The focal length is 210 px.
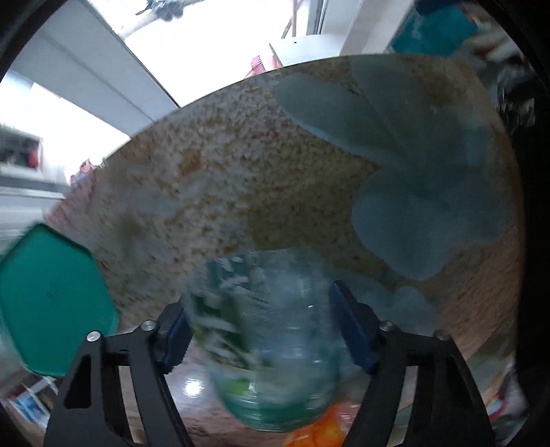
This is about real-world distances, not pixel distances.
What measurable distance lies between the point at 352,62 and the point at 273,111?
0.083m

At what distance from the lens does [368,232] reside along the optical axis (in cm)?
12.1

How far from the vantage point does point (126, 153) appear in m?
0.122

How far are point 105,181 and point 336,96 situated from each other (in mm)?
179

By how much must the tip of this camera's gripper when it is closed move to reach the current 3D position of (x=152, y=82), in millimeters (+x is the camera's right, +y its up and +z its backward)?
(-280, 382, -224)

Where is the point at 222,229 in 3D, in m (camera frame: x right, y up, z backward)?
(-0.028, -0.001, -0.122)

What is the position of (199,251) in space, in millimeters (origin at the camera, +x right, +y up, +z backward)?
(-43, -14, -122)

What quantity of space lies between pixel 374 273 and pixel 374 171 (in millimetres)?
65

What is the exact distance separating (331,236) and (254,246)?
4.5 cm

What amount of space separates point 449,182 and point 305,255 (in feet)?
0.428

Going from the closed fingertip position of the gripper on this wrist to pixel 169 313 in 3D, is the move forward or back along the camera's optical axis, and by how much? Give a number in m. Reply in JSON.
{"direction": "back", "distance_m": 0.047}

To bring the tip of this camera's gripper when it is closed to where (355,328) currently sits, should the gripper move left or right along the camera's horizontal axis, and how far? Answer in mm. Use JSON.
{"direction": "right", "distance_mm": 35}

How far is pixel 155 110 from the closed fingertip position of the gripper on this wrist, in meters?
0.584

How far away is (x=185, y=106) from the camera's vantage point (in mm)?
120

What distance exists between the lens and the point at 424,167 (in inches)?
4.67

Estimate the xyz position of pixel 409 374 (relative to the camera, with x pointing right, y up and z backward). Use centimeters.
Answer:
(12.4, -13.1, -12.3)

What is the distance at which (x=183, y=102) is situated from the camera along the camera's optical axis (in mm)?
528

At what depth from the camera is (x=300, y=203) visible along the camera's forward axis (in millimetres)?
121

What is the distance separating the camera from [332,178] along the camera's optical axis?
0.120m

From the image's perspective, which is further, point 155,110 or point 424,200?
point 155,110

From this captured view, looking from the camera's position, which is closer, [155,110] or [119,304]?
[119,304]

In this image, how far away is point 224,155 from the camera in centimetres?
12.1

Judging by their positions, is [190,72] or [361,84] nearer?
[361,84]

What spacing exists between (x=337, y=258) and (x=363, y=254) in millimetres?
18

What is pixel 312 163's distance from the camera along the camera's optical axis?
12.0 cm
